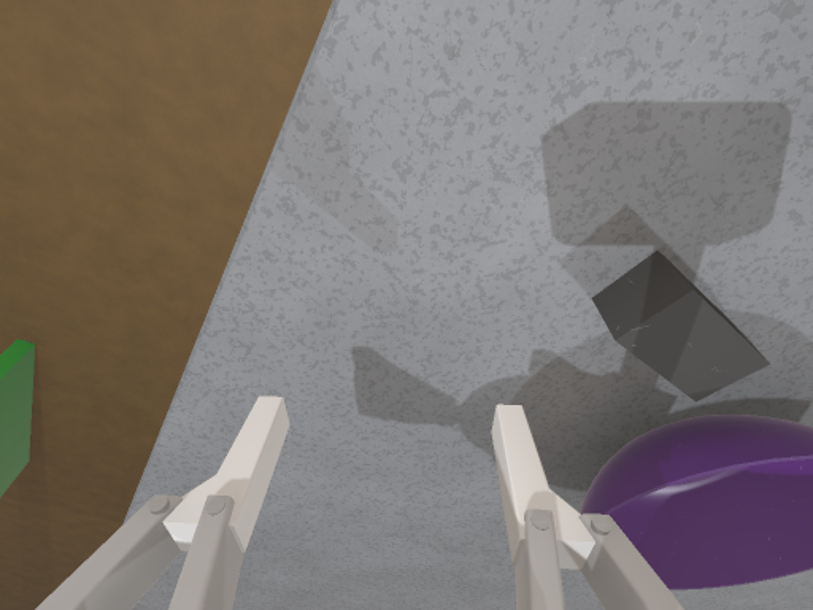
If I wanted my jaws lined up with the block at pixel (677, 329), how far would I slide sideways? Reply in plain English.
About 0.107 meters right, I think.
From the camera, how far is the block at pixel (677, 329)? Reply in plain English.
That's 0.154 meters.
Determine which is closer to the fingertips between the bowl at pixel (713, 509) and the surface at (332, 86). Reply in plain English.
The surface at (332, 86), it's closer.
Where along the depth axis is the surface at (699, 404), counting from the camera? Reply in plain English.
It's roughly 0.224 meters from the lens.
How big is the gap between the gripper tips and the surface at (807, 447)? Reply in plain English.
The gap is 0.176 meters.
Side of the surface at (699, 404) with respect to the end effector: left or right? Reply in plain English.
I'm going with right.
